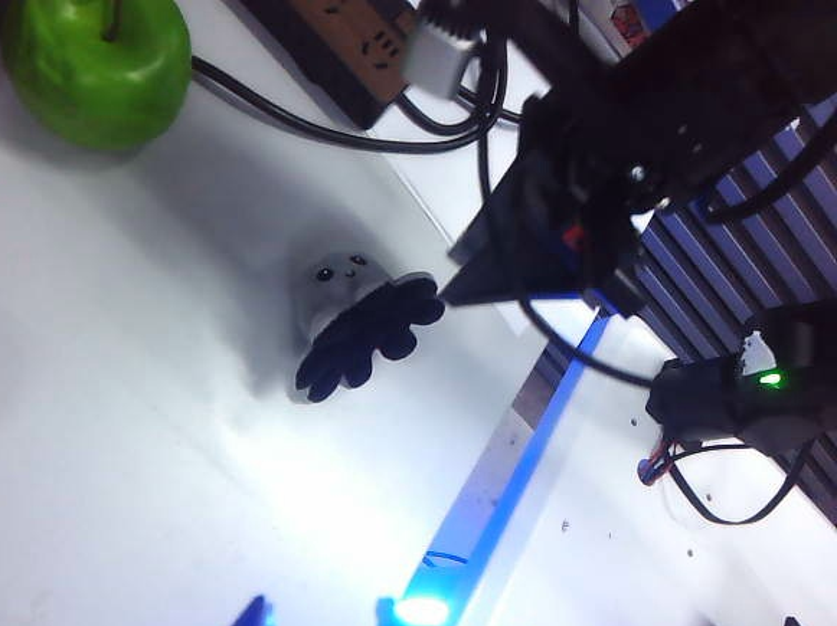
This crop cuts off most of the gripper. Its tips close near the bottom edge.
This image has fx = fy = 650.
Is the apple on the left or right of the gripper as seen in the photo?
left
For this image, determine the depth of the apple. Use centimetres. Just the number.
27.8
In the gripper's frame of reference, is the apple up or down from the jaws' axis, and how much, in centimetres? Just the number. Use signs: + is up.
+4.8
